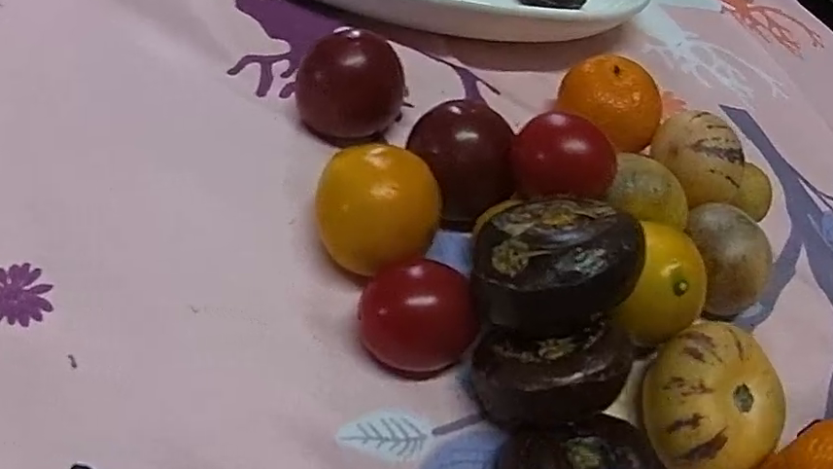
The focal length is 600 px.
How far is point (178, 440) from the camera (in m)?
0.144
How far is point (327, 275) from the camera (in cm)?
18.0
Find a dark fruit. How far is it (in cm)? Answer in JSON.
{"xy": [354, 74], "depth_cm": 19.3}
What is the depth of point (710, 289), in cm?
17.3
